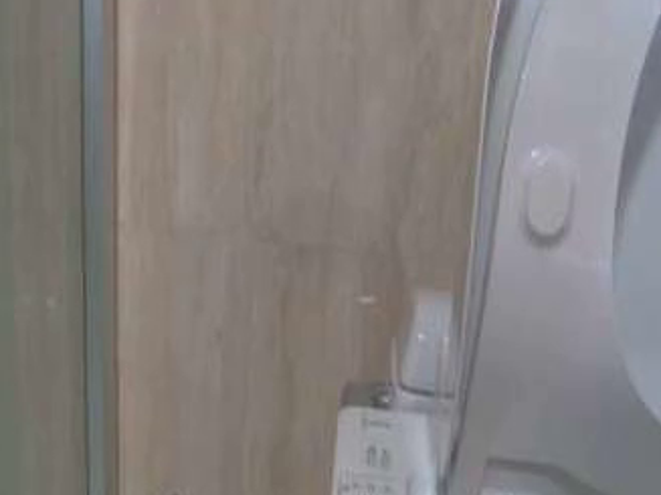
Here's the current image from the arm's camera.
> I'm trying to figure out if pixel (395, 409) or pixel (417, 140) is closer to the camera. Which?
pixel (395, 409)
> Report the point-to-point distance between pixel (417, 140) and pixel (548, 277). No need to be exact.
about 39 cm
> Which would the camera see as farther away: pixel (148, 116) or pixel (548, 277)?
pixel (148, 116)
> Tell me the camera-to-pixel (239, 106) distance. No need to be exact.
about 85 cm
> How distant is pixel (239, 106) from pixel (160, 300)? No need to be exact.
about 22 cm
